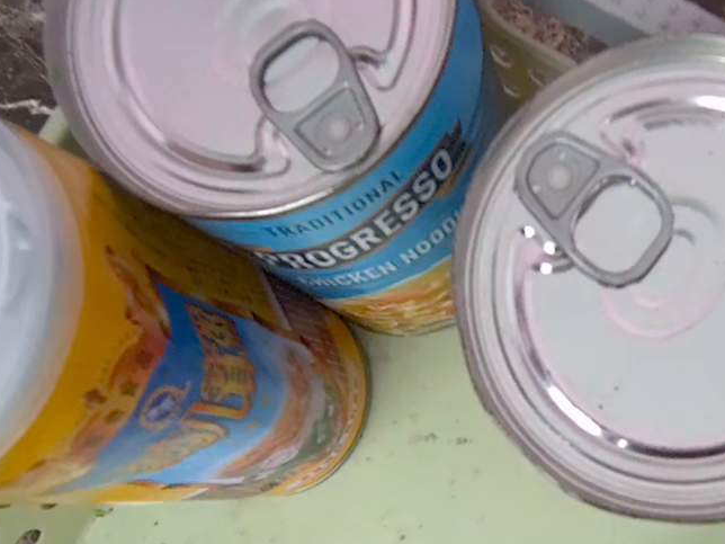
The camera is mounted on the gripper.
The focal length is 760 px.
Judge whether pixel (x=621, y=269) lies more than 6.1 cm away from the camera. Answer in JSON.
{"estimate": true}
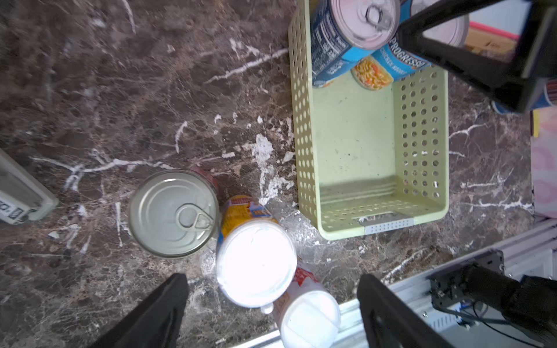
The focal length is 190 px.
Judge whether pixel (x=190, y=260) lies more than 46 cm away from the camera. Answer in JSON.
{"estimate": false}
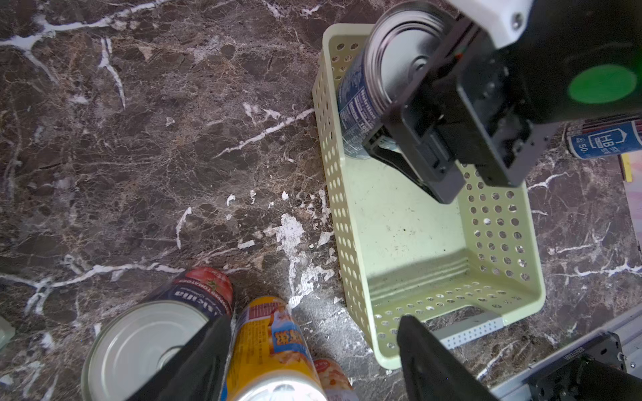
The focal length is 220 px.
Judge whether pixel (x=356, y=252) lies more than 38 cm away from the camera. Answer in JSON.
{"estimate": false}
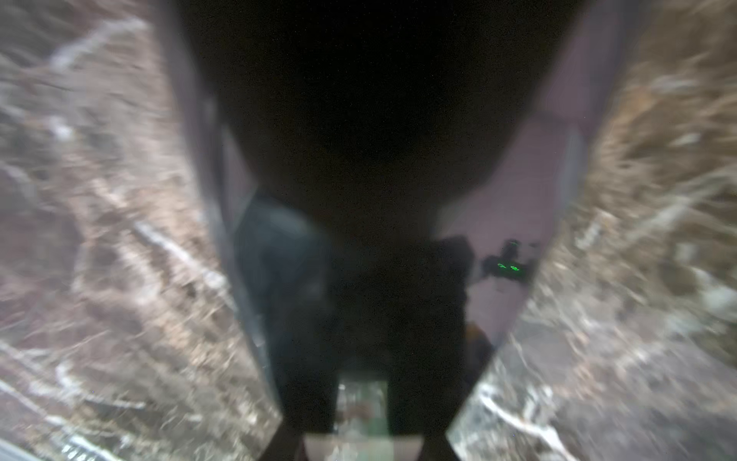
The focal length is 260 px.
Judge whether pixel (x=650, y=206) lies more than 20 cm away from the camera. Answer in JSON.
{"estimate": false}
